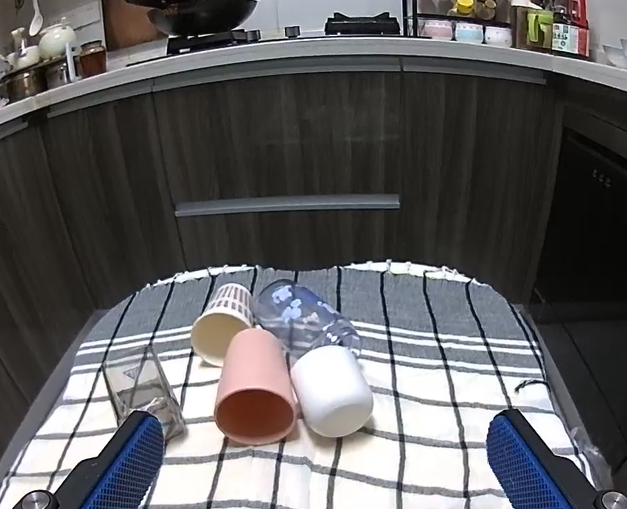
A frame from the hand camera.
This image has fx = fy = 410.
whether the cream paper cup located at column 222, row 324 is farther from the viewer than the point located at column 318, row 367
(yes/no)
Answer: yes
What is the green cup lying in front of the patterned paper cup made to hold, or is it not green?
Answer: It's not green; that cup is pink.
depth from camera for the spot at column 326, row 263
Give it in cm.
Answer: 111.6 centimeters.
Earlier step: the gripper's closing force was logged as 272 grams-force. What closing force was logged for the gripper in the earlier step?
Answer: 272 grams-force.
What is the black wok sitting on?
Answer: The stove burner on the countertop.
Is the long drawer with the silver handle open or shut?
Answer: The drawer is shut.
